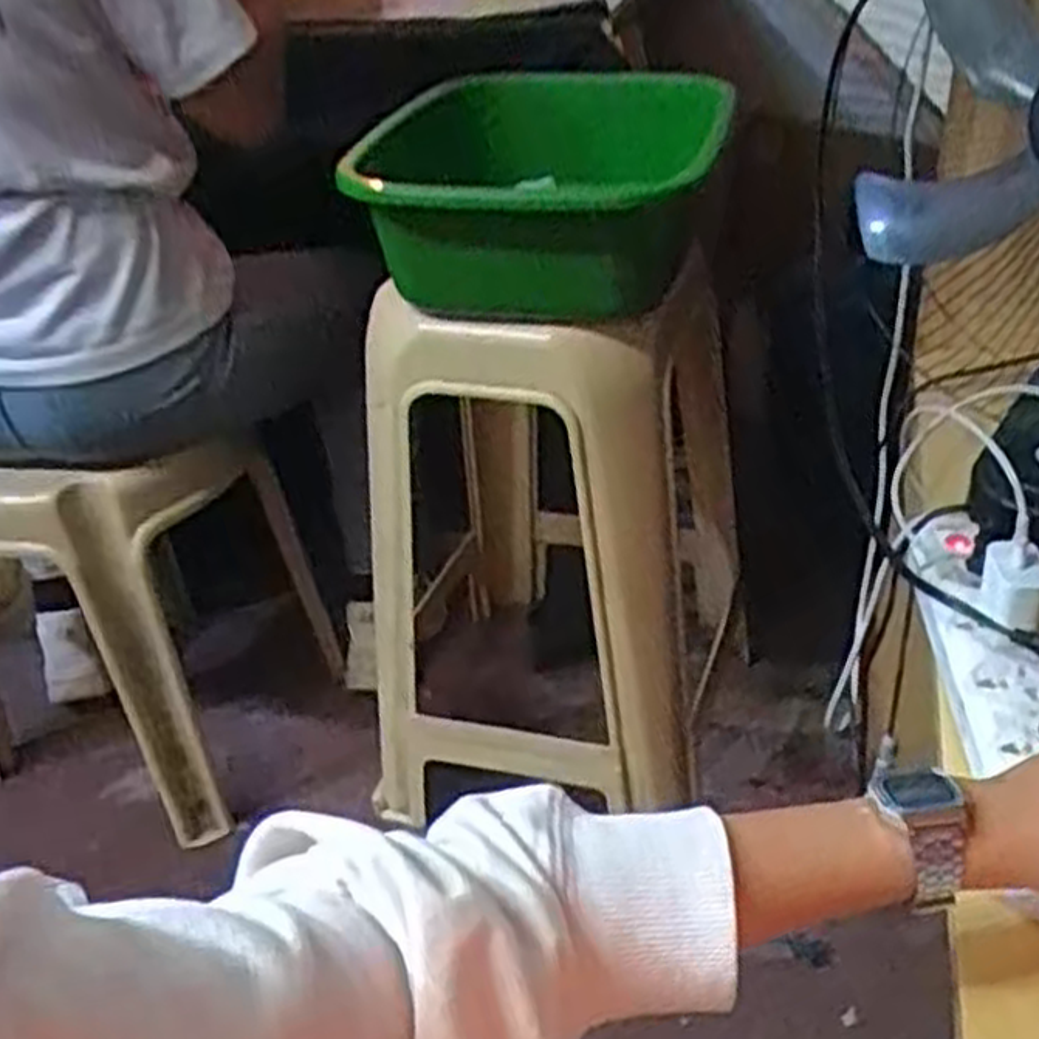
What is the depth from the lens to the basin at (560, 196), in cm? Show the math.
Edge pixels: (335, 169), (715, 166)
True size across the view: about 32.9 cm
Apparent size = sqrt((715 - 335)^2 + (169 - 166)^2) = 380 px
Focal length: about 1120 px
Distance = focal length * true size / apparent size = 1120 * 32.9 / 380 = 97.0 cm
